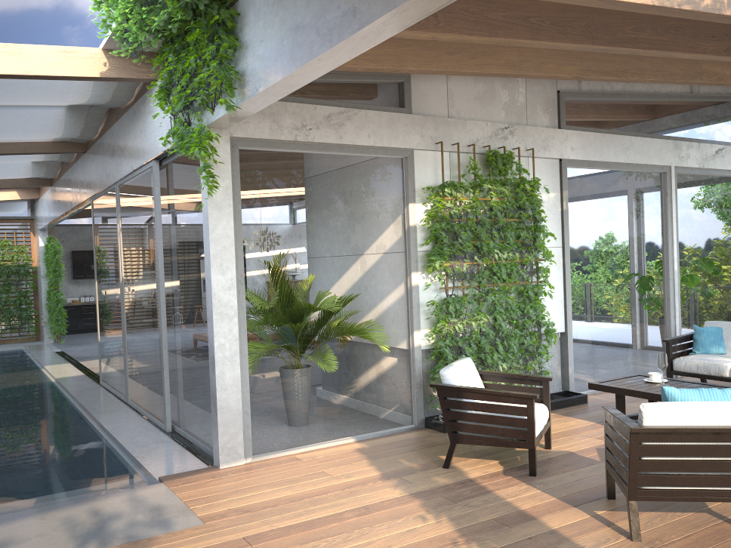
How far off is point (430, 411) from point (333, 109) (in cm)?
300

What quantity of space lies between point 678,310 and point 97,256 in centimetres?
786

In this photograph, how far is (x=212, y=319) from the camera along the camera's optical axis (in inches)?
209

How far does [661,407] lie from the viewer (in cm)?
362

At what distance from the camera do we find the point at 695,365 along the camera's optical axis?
7.28 meters

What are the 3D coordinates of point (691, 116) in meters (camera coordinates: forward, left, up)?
(8.70, -4.21, 2.04)

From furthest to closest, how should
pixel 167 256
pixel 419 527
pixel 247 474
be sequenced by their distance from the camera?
pixel 167 256 > pixel 247 474 > pixel 419 527

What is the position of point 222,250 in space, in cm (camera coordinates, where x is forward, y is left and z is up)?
(534, 114, 19)

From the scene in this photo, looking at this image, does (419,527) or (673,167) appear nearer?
(419,527)

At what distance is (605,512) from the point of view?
4110 millimetres

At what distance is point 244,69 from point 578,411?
15.3 ft

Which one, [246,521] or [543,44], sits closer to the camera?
[246,521]

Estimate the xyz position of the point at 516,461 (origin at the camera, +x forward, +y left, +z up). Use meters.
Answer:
(5.20, -1.18, -1.46)

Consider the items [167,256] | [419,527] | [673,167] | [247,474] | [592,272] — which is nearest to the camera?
[419,527]

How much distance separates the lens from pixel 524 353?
6.82 meters

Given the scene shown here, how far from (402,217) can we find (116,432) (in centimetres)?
361

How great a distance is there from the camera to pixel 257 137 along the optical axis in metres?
5.50

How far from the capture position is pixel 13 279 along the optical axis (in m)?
16.4

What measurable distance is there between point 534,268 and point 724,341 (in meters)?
2.40

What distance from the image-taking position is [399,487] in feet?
15.4

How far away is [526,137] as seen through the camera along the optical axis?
7.08 metres

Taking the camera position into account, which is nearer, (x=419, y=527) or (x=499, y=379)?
(x=419, y=527)

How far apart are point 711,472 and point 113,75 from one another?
5694 mm
